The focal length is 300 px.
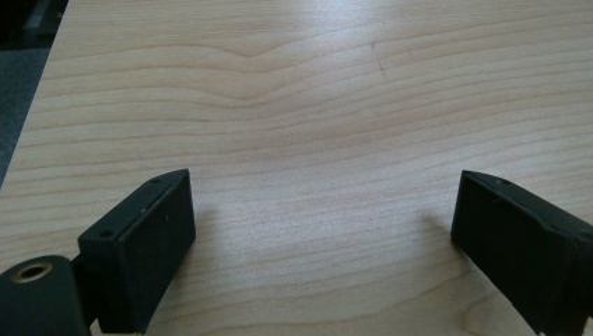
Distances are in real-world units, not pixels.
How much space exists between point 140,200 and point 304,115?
0.237 ft

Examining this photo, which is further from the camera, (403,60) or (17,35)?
(17,35)

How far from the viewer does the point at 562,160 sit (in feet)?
0.37

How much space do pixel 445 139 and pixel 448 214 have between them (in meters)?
0.03

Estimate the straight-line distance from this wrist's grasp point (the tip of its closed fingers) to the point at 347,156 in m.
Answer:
0.01

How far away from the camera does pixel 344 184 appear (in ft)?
0.36

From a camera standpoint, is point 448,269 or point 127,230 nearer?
point 127,230

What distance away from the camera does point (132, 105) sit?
126 millimetres

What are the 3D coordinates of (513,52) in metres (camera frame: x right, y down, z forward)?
(0.101, -0.054, 0.140)

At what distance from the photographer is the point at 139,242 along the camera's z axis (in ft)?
0.21

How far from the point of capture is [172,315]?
0.09 m

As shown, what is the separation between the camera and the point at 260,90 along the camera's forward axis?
0.13 meters

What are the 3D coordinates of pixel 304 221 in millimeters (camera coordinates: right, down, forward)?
(3, 18, 103)

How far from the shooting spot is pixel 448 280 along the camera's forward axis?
0.09m

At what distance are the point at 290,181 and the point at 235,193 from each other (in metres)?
0.02

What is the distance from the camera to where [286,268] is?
3.78 inches

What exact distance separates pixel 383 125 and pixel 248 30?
0.08 meters

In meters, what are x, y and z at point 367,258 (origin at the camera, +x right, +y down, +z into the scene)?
(0.023, 0.029, 0.097)

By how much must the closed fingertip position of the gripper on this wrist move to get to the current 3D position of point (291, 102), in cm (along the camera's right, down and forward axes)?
(-1.2, -3.5, 1.3)

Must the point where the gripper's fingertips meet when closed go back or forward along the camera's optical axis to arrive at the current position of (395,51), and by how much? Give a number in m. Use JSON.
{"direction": "forward", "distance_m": 0.027}

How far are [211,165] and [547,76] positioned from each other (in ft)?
0.49

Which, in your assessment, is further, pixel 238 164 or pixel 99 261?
pixel 238 164

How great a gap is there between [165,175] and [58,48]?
112mm

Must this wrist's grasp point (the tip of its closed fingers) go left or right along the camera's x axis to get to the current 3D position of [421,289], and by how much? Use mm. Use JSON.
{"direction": "right", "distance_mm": 29}

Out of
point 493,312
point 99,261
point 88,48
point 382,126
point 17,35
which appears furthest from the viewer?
point 17,35

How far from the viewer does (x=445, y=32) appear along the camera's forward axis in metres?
0.15

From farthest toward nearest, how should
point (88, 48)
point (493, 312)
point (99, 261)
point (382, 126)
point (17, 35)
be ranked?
point (17, 35) > point (88, 48) > point (382, 126) > point (493, 312) > point (99, 261)
